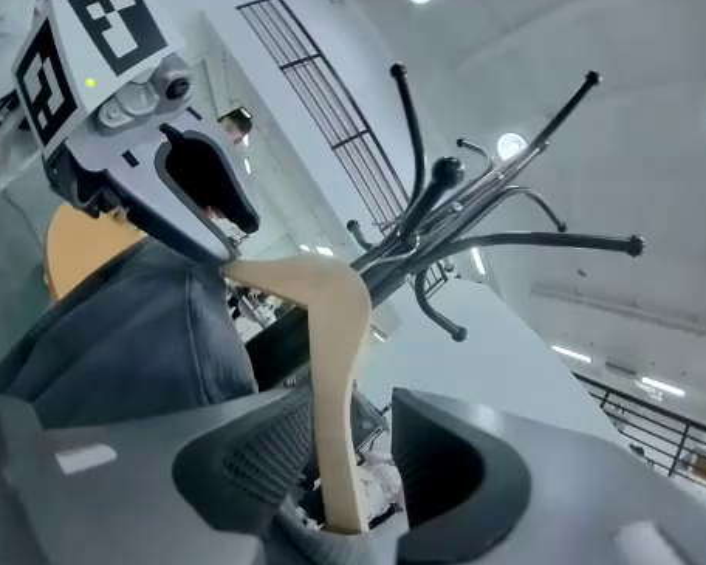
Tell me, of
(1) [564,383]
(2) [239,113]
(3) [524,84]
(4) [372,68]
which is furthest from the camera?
(4) [372,68]

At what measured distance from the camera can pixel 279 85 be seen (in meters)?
2.97

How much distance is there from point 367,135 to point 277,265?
4.00m

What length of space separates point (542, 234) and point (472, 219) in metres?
0.09

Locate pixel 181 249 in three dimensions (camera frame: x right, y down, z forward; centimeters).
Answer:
(-11.5, -2.1, 13.6)

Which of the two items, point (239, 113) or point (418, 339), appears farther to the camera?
point (418, 339)

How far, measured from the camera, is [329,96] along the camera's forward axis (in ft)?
10.35

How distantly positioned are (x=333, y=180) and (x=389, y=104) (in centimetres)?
174.0

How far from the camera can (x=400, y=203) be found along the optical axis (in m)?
3.78

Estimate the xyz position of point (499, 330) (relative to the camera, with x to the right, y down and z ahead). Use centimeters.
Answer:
(188.3, 63.0, 270.3)

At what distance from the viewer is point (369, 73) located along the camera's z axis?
320.4cm

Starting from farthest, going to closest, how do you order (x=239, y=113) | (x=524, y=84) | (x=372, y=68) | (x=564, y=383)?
(x=372, y=68)
(x=524, y=84)
(x=564, y=383)
(x=239, y=113)

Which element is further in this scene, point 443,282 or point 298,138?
point 443,282

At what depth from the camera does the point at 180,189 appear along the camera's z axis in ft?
0.41

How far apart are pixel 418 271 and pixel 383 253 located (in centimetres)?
4.3

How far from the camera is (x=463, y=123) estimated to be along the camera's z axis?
11.512 ft

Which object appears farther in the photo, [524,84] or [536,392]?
[524,84]

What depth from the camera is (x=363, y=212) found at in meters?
3.69

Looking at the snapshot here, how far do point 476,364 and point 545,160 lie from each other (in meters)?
3.50

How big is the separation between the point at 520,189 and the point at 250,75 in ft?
14.56

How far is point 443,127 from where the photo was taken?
3.74m

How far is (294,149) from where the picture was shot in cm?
324.3

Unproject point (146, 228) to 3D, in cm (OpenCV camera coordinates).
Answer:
(-12.9, -3.3, 11.6)
